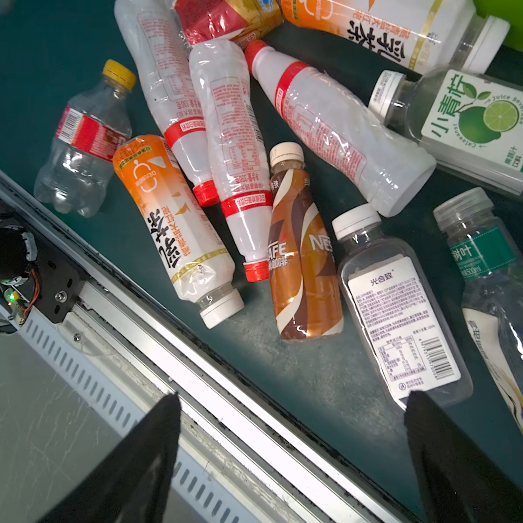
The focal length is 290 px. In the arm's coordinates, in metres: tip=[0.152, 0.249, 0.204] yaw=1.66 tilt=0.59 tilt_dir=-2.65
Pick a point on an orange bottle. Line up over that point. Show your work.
Orange bottle: pixel (301, 264)
Going straight down, the gripper lands at: (330, 323)
Gap right in the image ≈ -0.022 m
Gap up in the image ≈ 0.044 m
Image right, in the arm's axes = (cos(yaw), sin(yaw)) = (cos(1.66), sin(1.66)) = (-0.089, 0.996)
Image up, in the arm's axes = (-sin(yaw), cos(yaw)) = (-0.996, -0.089)
Move = gap right · image right + gap up · image up = -0.022 · (-0.089, 0.996) + 0.044 · (-0.996, -0.089) = (-0.042, -0.026) m
New position = tip + move = (0.152, 0.249) + (-0.042, -0.026) = (0.110, 0.223) m
Length of the move = √((-0.042)² + (-0.026)²) = 0.049 m
Already lined up (within 0.02 m)? 0.049 ≥ 0.02, so no
